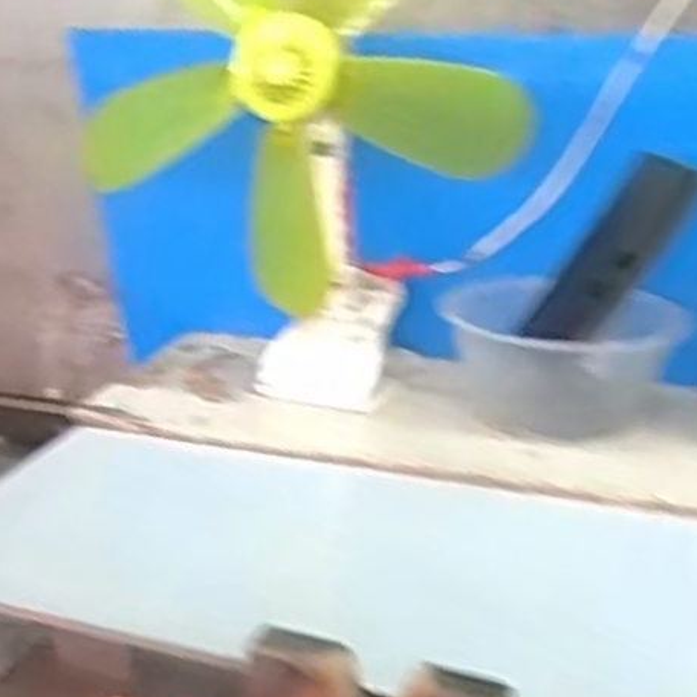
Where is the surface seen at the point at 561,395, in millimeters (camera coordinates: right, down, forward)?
(147, 34, 786)

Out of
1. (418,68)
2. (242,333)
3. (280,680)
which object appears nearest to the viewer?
(280,680)

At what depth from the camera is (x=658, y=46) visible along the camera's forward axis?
0.785m

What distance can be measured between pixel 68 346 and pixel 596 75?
20.90 inches

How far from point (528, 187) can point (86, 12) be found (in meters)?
0.394

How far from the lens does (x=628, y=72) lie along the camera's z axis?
796mm

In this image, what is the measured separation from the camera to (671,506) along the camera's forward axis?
2.283 feet

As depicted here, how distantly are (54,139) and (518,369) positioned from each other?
18.53 inches

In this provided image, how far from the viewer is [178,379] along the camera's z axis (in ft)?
2.779

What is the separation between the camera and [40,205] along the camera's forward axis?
1.002m

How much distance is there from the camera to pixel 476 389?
2.686 feet

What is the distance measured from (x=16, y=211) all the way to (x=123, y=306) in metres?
0.142

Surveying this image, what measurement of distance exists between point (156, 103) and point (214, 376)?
0.708 feet

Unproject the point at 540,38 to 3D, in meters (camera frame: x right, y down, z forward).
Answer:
(0.130, -0.211, 0.800)

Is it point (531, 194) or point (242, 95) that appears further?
point (531, 194)

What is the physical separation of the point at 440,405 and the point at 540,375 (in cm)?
8.1

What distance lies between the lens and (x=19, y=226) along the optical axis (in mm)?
1015

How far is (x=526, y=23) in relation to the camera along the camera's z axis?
2.625 ft

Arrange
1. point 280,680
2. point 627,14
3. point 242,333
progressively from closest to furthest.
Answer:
point 280,680, point 627,14, point 242,333

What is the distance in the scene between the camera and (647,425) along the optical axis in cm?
80.5

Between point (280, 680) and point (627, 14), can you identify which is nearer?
point (280, 680)

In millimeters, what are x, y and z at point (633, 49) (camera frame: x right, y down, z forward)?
(190, -200, 793)
